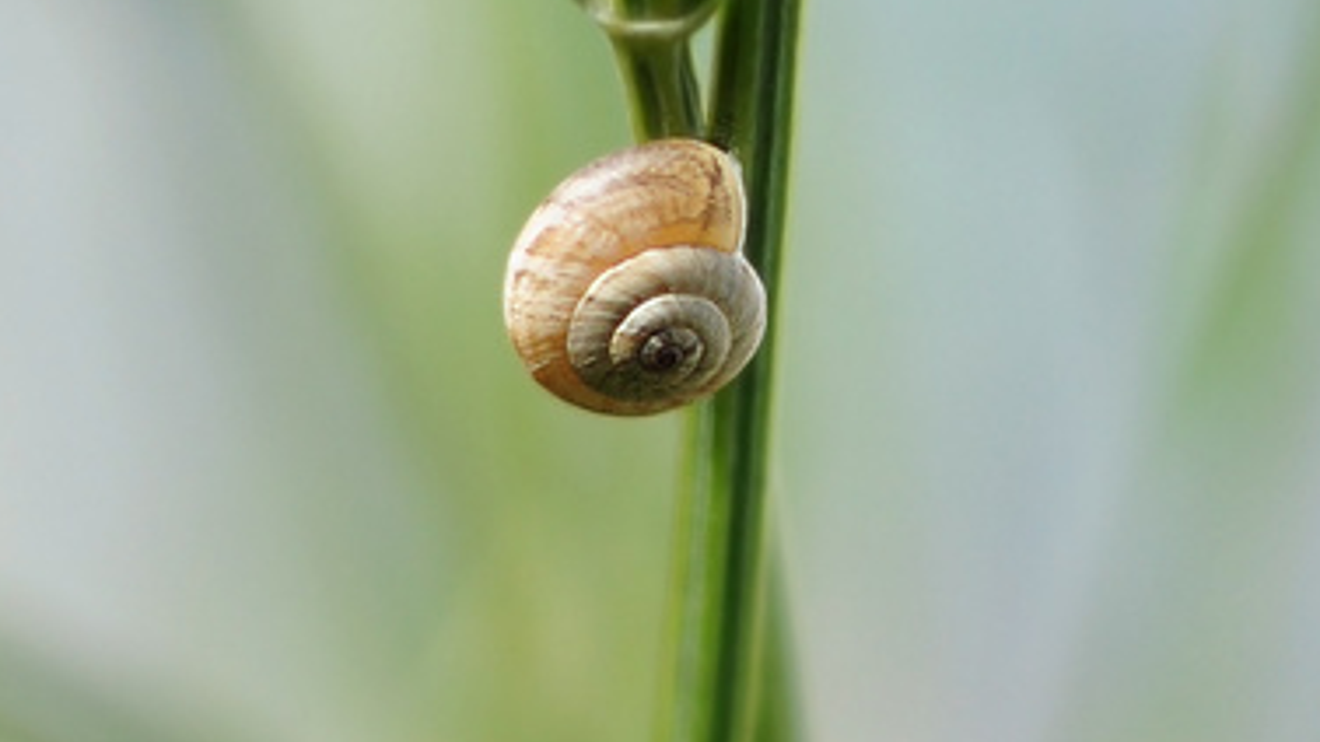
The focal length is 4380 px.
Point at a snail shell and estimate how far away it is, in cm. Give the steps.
Pixel: (638, 281)
Opposite edges: (572, 407), (705, 141)
Apparent span = √((705 - 572)² + (407 - 141)²) = 297 px
True span ≈ 1.2 cm
Depth = focal length · true span / apparent span = 4380 · 1.2 / 297 = 17.7 cm
